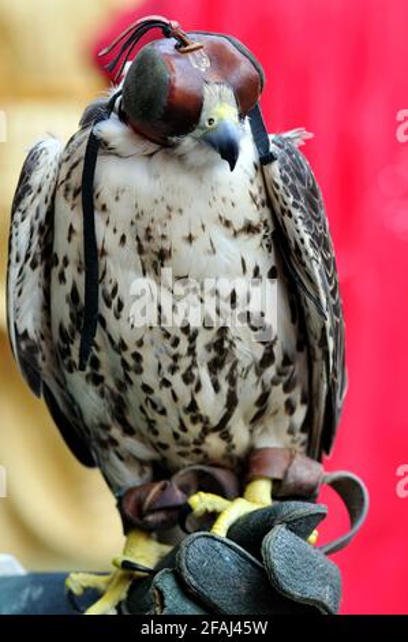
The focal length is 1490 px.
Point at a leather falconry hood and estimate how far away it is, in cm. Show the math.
Location: (179, 77)
Endpoints: (116, 79), (261, 67)
Apparent span = √((261 − 116)² + (79 − 67)²) = 145 px
Real span ≈ 9.1 cm
Distance = focal length × real span ÷ apparent span = 1490 × 9.1 ÷ 145 = 93.5 cm
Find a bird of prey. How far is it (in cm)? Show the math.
Location: (193, 242)
Endpoints: (164, 29), (164, 549)
Apparent span = 549 − 29 = 520 px
Real span ≈ 36.4 cm
Distance = focal length × real span ÷ apparent span = 1490 × 36.4 ÷ 520 = 104.3 cm
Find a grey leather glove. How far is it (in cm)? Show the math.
Location: (244, 570)
Endpoints: (130, 592), (324, 553)
Apparent span = √((324 − 130)² + (592 − 553)²) = 198 px
Real span ≈ 13.2 cm
Distance = focal length × real span ÷ apparent span = 1490 × 13.2 ÷ 198 = 99.3 cm
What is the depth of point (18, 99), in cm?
139.4
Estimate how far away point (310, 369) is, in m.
1.091
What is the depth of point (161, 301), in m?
1.012
